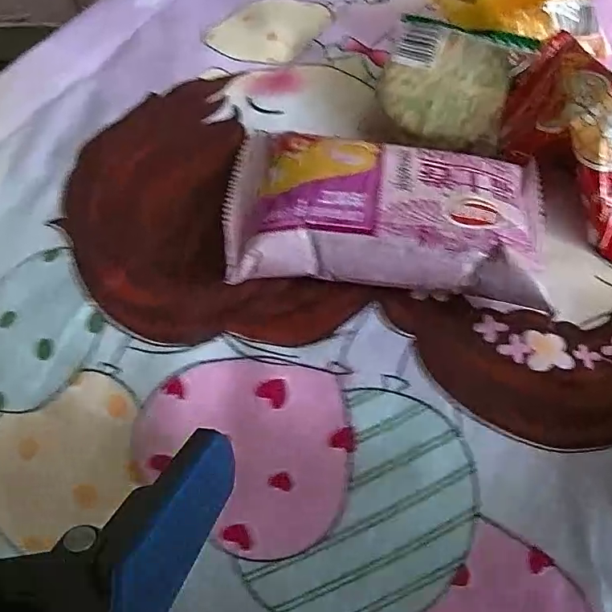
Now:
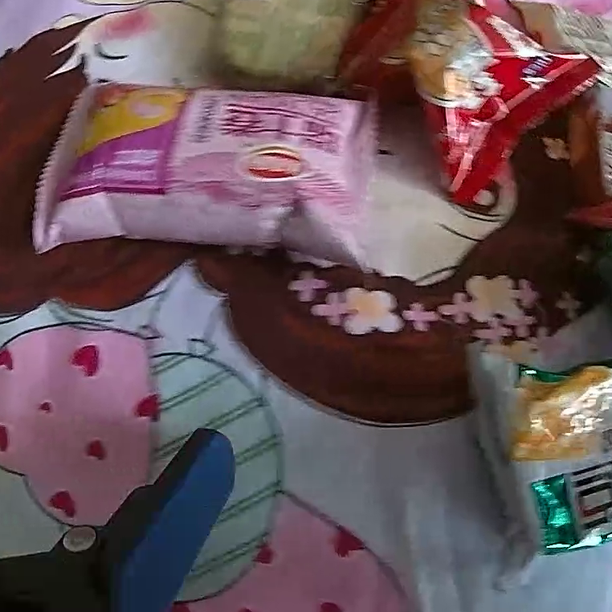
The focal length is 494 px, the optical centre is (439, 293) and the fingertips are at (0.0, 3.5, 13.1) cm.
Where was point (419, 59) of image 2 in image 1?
[577, 128]
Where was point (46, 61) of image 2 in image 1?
[199, 108]
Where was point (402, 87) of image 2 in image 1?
[556, 153]
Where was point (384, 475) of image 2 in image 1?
[567, 497]
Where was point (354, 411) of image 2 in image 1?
[539, 440]
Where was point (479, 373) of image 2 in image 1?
out of view
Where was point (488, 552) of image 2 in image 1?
out of view
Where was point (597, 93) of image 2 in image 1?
out of view
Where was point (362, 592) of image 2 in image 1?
[552, 607]
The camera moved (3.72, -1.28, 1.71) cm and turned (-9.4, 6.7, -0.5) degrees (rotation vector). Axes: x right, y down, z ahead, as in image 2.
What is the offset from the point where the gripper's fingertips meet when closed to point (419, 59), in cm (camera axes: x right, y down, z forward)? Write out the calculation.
Same point in image 1: (577, 128)
Lens distortion: too large to triangulate
Depth by eye ≈ 14.0 cm
Right of the camera ≈ -0.6 cm
Down from the camera ≈ -7.2 cm
Offset = (right, down, depth) − fingertips = (-0.6, -7.2, 14.0) − (0.0, 3.5, 13.1) = (-0.6, -10.7, 0.9) cm
Between the fingers? no
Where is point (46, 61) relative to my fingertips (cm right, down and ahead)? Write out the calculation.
Same point in image 1: (199, 108)
Lens distortion: too large to triangulate
Depth by eye ≈ 13.5 cm
Right of the camera ≈ -15.8 cm
Down from the camera ≈ -9.3 cm
Offset = (right, down, depth) − fingertips = (-15.8, -9.3, 13.5) − (0.0, 3.5, 13.1) = (-15.8, -12.8, 0.4) cm
Between the fingers? no
